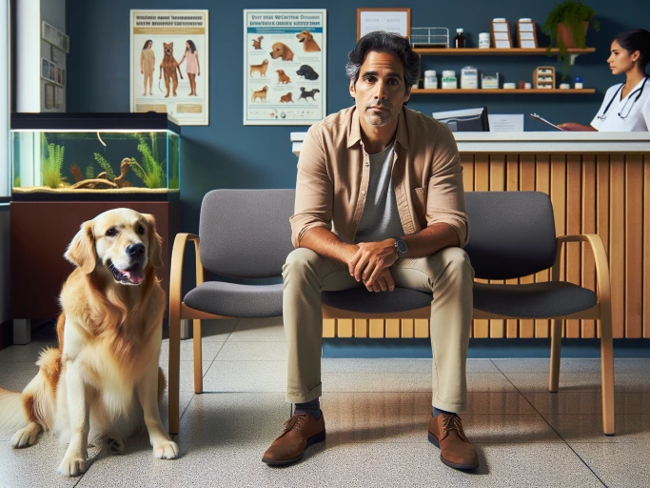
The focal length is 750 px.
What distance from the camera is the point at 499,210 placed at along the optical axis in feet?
9.50

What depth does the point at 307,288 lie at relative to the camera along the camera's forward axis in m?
2.22

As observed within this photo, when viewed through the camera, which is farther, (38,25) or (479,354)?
(38,25)

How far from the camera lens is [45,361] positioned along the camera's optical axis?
229 centimetres

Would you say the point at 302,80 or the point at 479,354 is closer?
the point at 479,354

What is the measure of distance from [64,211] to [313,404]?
7.67ft

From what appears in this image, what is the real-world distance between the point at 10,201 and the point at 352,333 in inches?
79.7

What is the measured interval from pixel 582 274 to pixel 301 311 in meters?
1.86

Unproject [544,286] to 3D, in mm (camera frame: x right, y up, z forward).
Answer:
(765, -147, 2615)

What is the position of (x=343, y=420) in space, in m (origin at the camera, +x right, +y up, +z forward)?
(0.06, -0.61, 2.59)

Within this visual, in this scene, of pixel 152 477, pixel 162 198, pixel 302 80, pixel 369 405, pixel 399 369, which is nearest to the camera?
pixel 152 477

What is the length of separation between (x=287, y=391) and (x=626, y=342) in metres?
2.15

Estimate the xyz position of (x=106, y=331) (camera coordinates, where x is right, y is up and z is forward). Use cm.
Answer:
(-62, -25, 211)

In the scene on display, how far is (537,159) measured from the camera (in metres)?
3.49

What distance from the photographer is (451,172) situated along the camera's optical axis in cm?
244

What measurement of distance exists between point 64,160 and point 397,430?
259 cm

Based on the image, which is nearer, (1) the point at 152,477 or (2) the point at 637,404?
(1) the point at 152,477

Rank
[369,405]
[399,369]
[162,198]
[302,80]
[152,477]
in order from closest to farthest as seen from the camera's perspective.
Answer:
[152,477] → [369,405] → [399,369] → [162,198] → [302,80]

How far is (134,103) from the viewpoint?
521cm

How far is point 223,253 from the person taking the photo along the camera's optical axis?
286 centimetres

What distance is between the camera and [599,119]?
4.28 m

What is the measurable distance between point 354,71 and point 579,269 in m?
1.69

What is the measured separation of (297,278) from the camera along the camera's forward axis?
7.26ft
